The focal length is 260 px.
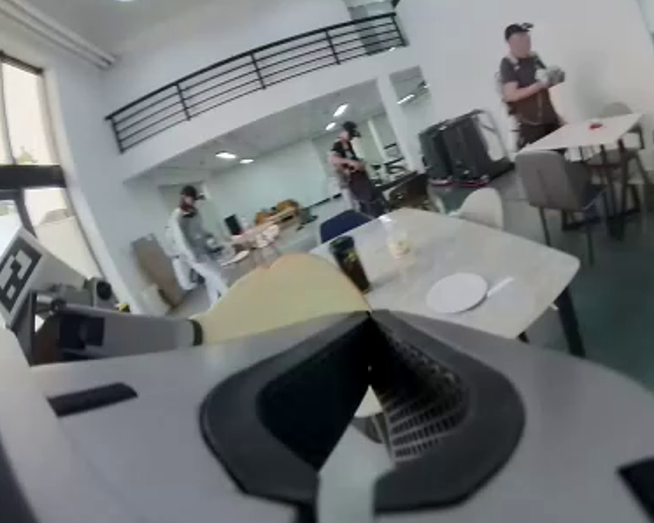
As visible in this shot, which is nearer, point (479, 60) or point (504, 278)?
point (504, 278)

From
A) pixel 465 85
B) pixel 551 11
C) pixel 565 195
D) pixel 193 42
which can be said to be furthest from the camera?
pixel 193 42

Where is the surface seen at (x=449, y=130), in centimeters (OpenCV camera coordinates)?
(169.7, -175.4, 310.1)

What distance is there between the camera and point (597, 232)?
130.1 centimetres

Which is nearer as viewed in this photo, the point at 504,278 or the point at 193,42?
the point at 504,278

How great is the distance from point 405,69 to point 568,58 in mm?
3054

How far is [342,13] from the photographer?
340.9 cm

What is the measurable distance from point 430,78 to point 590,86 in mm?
2764

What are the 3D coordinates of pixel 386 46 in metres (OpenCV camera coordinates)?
(1.007, -3.850, 3.690)

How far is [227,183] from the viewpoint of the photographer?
19.259 ft

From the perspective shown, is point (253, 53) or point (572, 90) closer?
point (572, 90)

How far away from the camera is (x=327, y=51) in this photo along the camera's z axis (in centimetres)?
368.0

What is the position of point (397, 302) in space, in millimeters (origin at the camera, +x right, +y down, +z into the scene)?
(189, 118, 732)

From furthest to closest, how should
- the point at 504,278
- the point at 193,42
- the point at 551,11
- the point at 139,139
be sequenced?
1. the point at 139,139
2. the point at 193,42
3. the point at 551,11
4. the point at 504,278

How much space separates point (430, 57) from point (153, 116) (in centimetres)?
497.2

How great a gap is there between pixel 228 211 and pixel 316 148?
252.1 cm

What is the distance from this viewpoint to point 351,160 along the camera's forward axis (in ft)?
8.573

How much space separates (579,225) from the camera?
1408mm

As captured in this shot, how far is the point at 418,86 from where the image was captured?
14.526 ft

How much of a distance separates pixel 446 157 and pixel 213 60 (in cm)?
432.0

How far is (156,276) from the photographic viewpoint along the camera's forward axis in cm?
432.2

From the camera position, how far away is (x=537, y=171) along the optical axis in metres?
1.087

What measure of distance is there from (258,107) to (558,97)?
4370 mm
